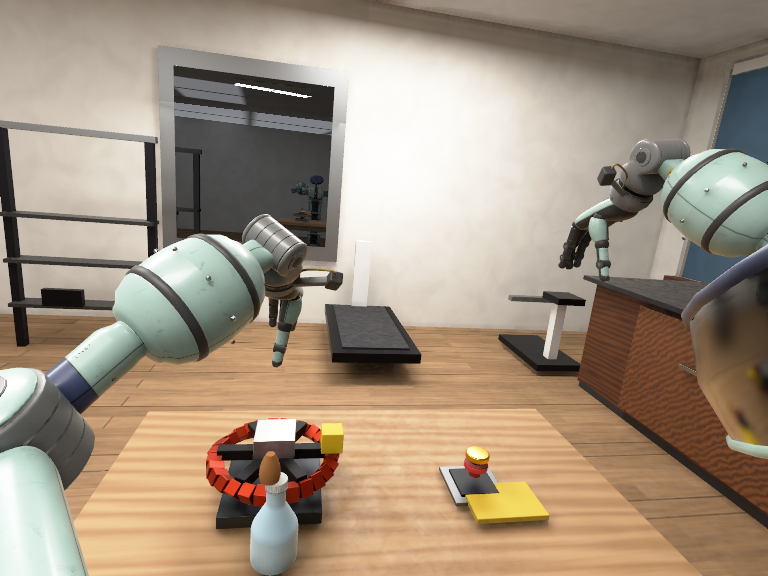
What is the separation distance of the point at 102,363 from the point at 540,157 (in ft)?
16.35

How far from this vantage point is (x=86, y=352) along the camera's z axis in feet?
1.26

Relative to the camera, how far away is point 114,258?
4.22m

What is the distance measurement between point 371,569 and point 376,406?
2.23 metres

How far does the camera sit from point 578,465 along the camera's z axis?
125.5cm

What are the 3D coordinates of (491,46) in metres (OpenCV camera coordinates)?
(1.082, -2.431, 4.354)

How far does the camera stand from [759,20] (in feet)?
12.26

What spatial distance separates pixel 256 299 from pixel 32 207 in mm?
4759

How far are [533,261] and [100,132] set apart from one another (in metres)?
4.32

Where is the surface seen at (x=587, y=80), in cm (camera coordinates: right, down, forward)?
(216.7, -220.9, 460.5)

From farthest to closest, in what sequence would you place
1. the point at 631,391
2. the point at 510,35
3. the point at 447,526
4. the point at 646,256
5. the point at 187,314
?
the point at 646,256 > the point at 510,35 > the point at 631,391 > the point at 447,526 > the point at 187,314

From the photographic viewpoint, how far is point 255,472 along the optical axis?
917mm

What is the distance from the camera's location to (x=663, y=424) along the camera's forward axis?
109.95 inches

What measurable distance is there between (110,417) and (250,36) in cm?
340.0

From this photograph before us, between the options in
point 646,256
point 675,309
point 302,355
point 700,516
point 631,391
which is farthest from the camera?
point 646,256

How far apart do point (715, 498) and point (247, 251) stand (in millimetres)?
3020

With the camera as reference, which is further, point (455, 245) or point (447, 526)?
point (455, 245)

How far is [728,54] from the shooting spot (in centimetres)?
445.5

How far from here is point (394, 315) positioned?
438.1 centimetres

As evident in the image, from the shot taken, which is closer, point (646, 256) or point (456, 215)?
point (456, 215)

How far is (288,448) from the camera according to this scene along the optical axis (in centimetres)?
96.1

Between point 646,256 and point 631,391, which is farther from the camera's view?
point 646,256

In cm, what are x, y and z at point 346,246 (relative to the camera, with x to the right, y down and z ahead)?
(-39.8, -44.0, 458.5)
